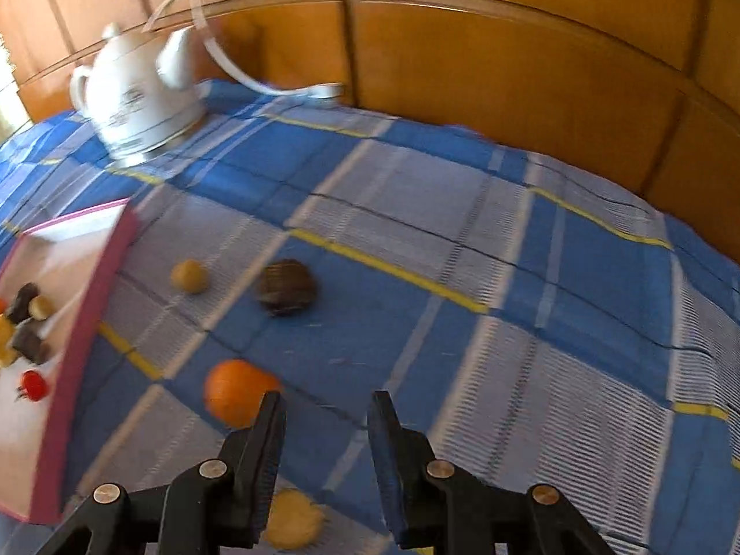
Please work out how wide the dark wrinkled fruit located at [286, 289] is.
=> About 3.9cm.
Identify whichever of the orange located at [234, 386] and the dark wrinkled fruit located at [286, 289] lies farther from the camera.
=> The dark wrinkled fruit.
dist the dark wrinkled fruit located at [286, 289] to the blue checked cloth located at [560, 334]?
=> About 19.5cm.
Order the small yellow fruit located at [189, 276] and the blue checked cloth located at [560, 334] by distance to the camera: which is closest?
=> The blue checked cloth.
